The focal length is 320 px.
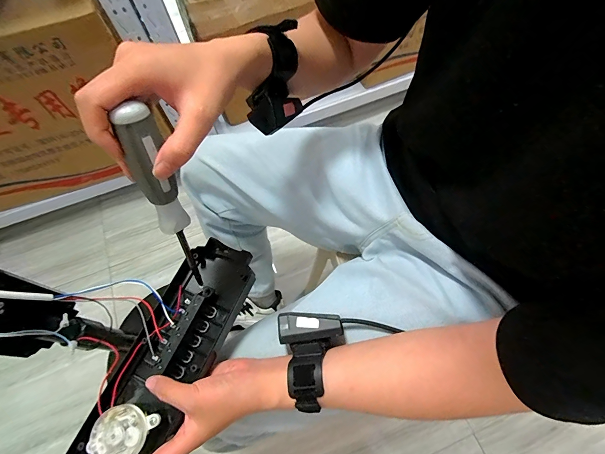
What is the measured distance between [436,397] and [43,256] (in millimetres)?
1345

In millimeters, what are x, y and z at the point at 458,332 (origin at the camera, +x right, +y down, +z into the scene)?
(146, 99, 301)

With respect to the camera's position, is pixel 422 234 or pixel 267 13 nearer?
pixel 422 234

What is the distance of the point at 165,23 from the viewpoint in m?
0.707

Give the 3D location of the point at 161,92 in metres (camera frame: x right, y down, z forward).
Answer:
(-0.100, -0.096, 0.229)

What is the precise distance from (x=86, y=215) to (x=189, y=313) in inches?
41.56

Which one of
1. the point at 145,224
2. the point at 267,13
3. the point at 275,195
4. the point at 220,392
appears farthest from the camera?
the point at 145,224

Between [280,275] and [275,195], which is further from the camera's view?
[280,275]

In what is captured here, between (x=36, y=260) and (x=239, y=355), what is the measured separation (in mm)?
1141

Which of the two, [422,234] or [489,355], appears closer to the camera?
[489,355]

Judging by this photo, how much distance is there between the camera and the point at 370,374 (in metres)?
0.308

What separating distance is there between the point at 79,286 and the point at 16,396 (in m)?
0.330

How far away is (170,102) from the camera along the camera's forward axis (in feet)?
0.774

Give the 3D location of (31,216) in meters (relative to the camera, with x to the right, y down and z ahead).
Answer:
(-0.922, -0.037, 1.092)

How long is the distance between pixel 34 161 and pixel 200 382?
94.8 cm

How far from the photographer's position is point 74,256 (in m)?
1.117

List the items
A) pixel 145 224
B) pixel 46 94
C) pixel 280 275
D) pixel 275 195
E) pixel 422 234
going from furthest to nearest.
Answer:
1. pixel 145 224
2. pixel 280 275
3. pixel 46 94
4. pixel 275 195
5. pixel 422 234

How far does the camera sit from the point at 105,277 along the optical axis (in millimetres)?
1073

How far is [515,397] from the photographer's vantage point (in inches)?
9.79

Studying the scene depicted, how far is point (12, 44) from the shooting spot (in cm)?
64.0

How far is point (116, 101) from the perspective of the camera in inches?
8.50

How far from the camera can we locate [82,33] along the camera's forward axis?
65.9 centimetres

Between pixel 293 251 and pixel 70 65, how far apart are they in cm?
73.0
